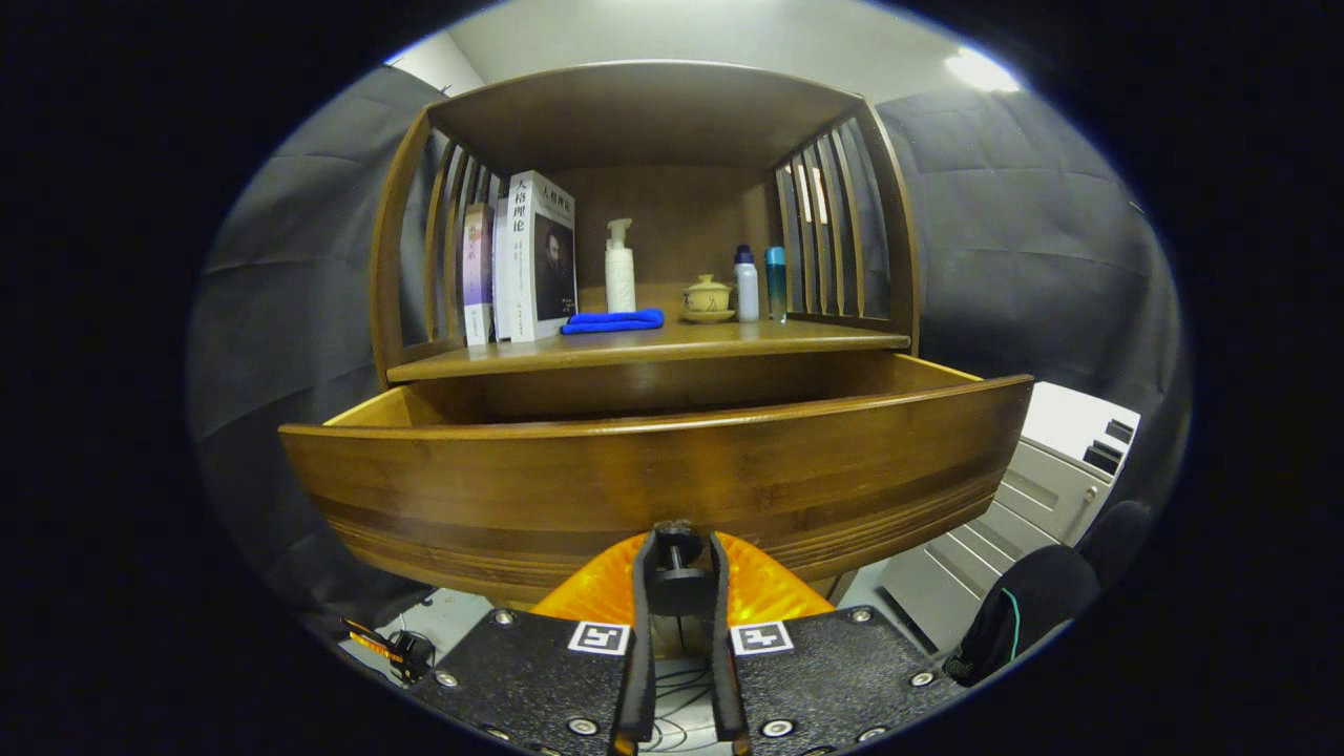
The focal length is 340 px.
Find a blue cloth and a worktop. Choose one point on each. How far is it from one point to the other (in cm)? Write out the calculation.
Blue cloth: pixel (612, 321), depth ≈ 45.8 cm
Worktop: pixel (651, 345), depth ≈ 28.0 cm
Offset across the image ≈ 9.6 cm
Depth offset = 45.8 - 28.0 = 17.8 cm
Distance = sqrt(offset across the image^2 + depth offset^2) = sqrt(9.6^2 + 17.8^2) = 20.2 cm
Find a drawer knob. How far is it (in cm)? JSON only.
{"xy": [675, 544], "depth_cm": 13.3}
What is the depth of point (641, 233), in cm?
56.5
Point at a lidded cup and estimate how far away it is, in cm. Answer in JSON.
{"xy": [707, 296], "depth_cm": 48.8}
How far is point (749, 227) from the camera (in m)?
0.586
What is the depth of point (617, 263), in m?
0.477
